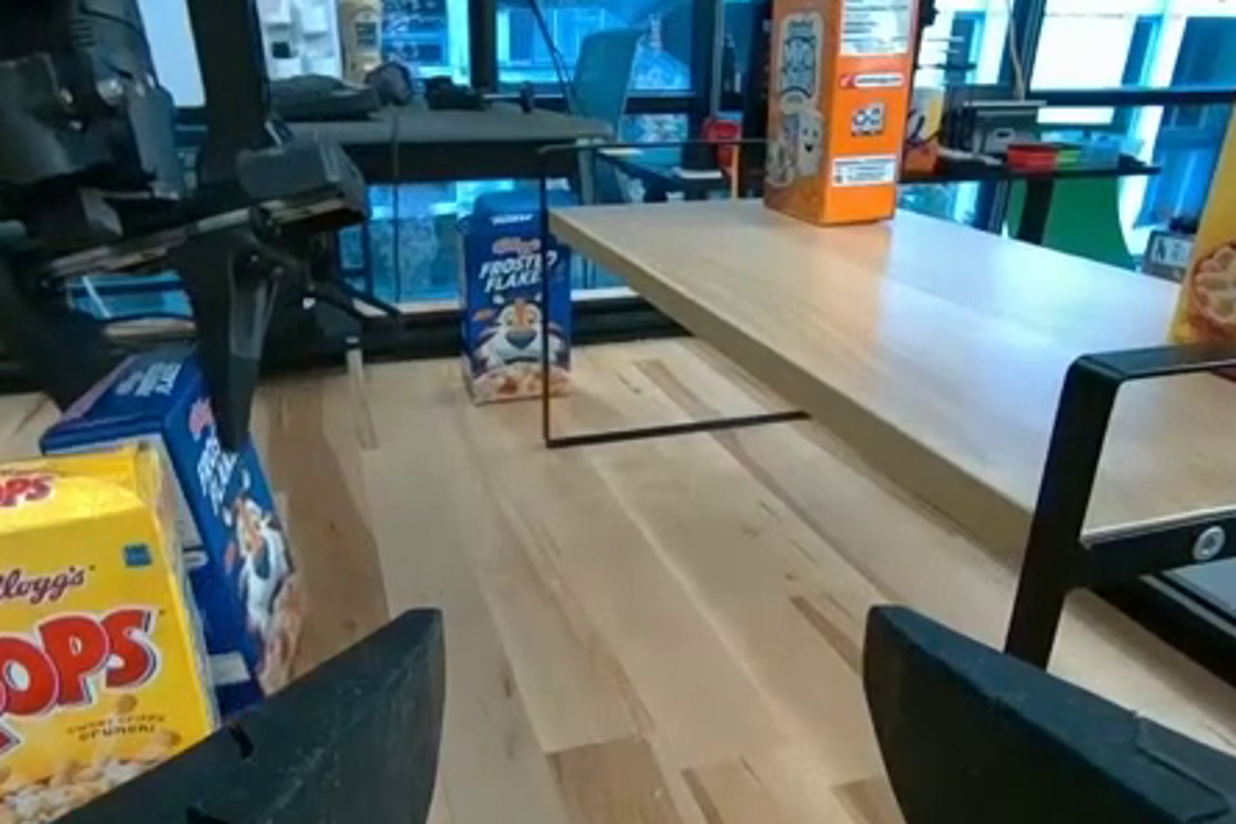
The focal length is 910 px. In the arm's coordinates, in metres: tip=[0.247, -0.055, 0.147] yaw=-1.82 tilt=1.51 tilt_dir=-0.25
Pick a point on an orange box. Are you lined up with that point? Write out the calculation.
Orange box: pixel (844, 26)
Going straight down, the gripper lands: below the picture
Error right in the picture: about 0.113 m
Error up in the picture: about 0.380 m
Picture right, in the arm's axes = (cos(yaw), sin(yaw)) = (cos(-1.82), sin(-1.82)) = (-0.247, -0.969)
Picture up, in the arm's axes = (-sin(yaw), cos(yaw)) = (0.969, -0.247)
Move = error right * picture right + error up * picture up = 0.113 * (-0.247, -0.969) + 0.380 * (0.969, -0.247) = (0.340, -0.203) m
Target = tip + move = (0.247, -0.055) + (0.340, -0.203) = (0.587, -0.258) m
Distance to move = sqrt(0.340^2 + (-0.203)^2) = 0.396 m
Lined up (within 0.02 m)? 0.396 >= 0.02, so no
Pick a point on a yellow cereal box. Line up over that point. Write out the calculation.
Yellow cereal box: pixel (9, 560)
Going straight down, the gripper lands: below the picture
Error right in the picture: about -0.156 m
Error up in the picture: about 0.111 m
Picture right, in the arm's axes = (cos(yaw), sin(yaw)) = (cos(-1.82), sin(-1.82)) = (-0.247, -0.969)
Picture up, in the arm's axes = (-sin(yaw), cos(yaw)) = (0.969, -0.247)
Move = error right * picture right + error up * picture up = -0.156 * (-0.247, -0.969) + 0.111 * (0.969, -0.247) = (0.146, 0.124) m
Target = tip + move = (0.247, -0.055) + (0.146, 0.124) = (0.393, 0.069) m
Distance to move = sqrt(0.146^2 + 0.124^2) = 0.192 m
Lined up already (within 0.02 m)? 0.192 >= 0.02, so no
